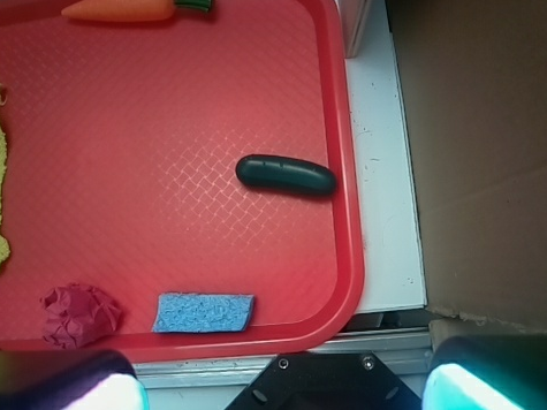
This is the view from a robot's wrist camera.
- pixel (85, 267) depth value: 28.8 cm
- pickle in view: yes
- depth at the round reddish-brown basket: not in view
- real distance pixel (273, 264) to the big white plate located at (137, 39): can't see any big white plate
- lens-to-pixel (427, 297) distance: 28.5 cm
